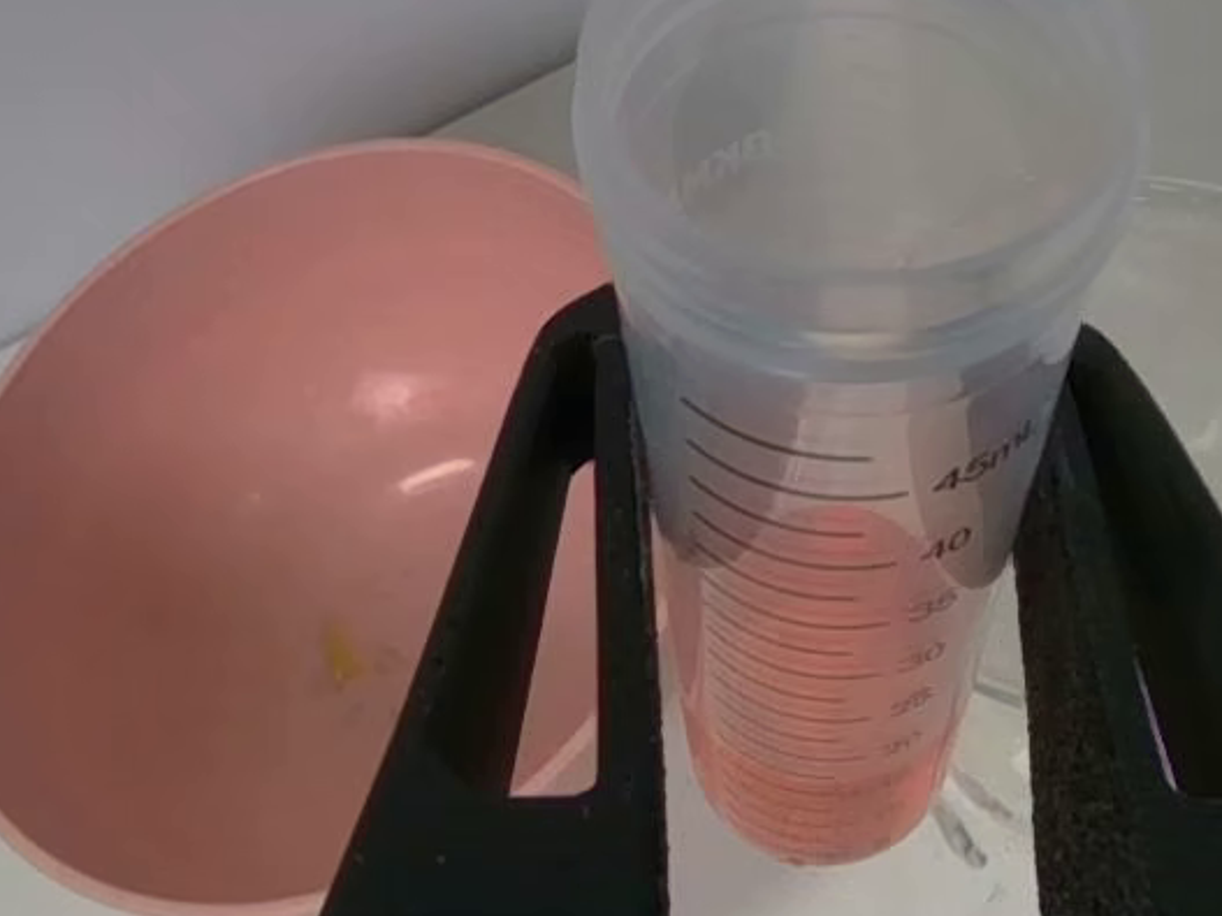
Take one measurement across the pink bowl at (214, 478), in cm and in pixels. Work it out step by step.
Real size ~ 14.6 cm
Edge pixels: (51, 875), (384, 142)
Size in pixels = sqrt((384 - 51)**2 + (875 - 142)**2) = 805 px
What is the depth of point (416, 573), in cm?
32.9
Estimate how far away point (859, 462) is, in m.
0.100
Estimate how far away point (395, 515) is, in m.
0.332
